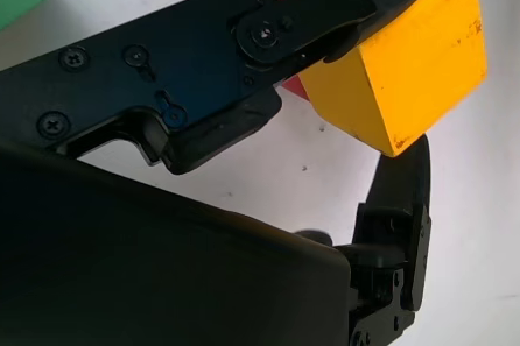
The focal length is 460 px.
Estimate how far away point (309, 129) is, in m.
0.26
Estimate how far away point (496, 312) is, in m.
0.56
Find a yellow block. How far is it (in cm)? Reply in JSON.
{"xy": [412, 64], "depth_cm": 13.5}
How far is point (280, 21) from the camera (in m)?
0.09
